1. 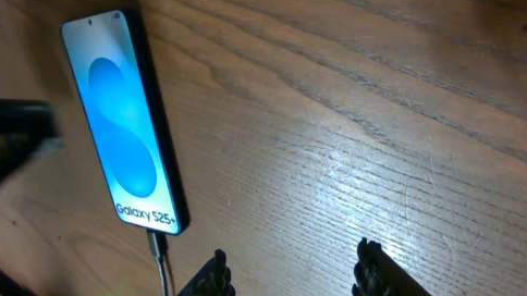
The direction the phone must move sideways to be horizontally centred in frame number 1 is right.
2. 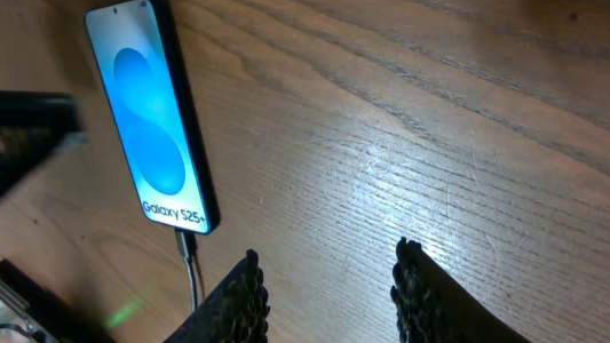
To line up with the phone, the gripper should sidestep left.
